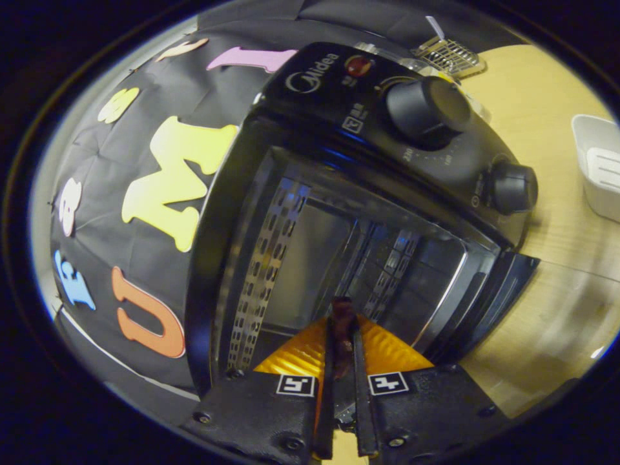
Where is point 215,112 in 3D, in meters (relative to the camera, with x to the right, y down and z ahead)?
(-0.257, -0.350, 0.407)

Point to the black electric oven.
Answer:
(374, 123)

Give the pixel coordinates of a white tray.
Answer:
[613, 174]

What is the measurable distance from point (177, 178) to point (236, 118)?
0.717 feet

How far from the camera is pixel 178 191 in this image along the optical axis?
425 mm

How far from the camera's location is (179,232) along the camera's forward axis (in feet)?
1.423

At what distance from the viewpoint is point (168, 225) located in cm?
43.0

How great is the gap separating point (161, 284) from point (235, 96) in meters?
0.585

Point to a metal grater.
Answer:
(445, 55)

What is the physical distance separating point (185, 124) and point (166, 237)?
13.25 inches

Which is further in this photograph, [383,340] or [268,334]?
[268,334]

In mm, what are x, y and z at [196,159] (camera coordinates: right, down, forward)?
(-283, -201, 419)

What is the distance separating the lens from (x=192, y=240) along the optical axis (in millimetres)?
438

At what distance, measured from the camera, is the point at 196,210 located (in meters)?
0.433

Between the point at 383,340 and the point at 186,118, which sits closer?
the point at 383,340

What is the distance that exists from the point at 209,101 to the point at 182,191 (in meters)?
0.289

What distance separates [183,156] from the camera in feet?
1.365

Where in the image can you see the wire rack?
(387,278)

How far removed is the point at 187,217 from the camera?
1.420 ft

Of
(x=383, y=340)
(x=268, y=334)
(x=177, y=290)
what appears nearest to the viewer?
(x=383, y=340)

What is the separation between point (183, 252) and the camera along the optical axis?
43.7cm
